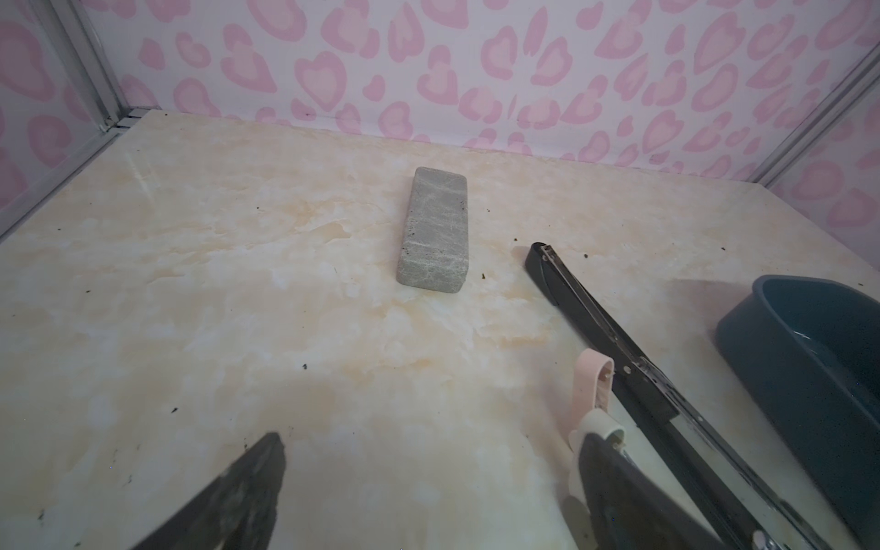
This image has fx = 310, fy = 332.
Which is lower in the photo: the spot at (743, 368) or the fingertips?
The fingertips.
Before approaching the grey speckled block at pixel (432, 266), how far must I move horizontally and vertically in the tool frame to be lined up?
7 millimeters right, then 33 millimeters down.
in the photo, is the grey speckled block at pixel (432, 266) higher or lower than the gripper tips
Higher.
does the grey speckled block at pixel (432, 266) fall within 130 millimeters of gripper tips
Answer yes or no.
No.
